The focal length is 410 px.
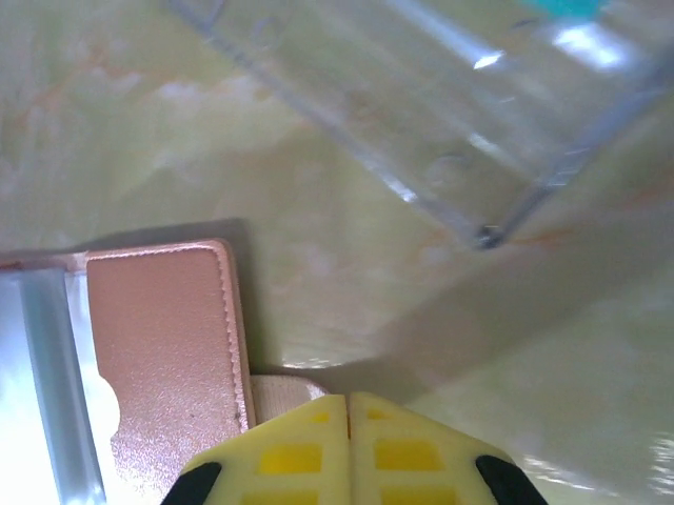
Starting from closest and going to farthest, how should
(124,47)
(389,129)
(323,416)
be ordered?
(323,416) → (389,129) → (124,47)

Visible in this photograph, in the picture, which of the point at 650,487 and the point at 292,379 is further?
the point at 292,379

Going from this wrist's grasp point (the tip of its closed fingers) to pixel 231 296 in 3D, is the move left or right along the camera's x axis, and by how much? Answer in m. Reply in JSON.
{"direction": "left", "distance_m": 0.033}

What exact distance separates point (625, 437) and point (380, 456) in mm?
60

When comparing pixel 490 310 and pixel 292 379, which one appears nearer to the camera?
pixel 490 310

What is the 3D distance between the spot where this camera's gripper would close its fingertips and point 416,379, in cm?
2.3

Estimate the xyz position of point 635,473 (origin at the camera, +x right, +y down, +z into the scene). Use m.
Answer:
(0.066, 0.049, 0.090)

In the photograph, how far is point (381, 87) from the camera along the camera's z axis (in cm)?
10.2

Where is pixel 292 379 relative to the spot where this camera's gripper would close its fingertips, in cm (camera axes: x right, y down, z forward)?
(-1.6, 0.0, 2.5)

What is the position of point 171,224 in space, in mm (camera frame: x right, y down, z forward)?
(-54, -9, 132)

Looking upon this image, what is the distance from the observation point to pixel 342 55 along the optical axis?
105 mm

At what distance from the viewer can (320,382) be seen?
117 mm

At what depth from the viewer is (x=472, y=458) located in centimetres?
6.3

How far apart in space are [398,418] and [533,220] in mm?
53

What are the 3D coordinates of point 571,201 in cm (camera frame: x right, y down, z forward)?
(5.1, -1.1, 8.9)

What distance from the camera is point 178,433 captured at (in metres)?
0.129

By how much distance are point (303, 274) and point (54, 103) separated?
11.4 centimetres

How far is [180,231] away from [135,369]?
0.156 ft

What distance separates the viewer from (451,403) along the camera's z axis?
10.4cm

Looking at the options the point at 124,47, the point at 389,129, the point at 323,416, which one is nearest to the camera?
the point at 323,416

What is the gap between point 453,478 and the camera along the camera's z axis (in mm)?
59

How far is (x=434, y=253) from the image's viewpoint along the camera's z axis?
10.2 centimetres

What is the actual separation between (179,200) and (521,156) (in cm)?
9.9

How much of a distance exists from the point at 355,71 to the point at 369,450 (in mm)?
87

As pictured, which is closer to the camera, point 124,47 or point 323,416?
point 323,416

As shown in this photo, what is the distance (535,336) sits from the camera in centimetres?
9.5

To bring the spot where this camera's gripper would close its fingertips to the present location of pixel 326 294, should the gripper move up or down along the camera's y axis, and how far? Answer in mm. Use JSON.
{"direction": "up", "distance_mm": 25}
